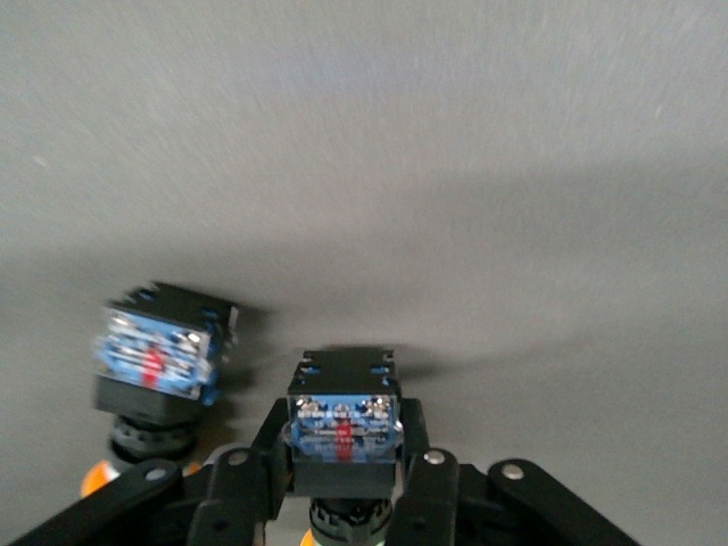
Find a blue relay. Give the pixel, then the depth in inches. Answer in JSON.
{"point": [341, 427], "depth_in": 5}

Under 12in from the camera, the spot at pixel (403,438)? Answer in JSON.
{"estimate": true}

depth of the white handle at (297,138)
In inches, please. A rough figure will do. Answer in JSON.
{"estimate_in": null}

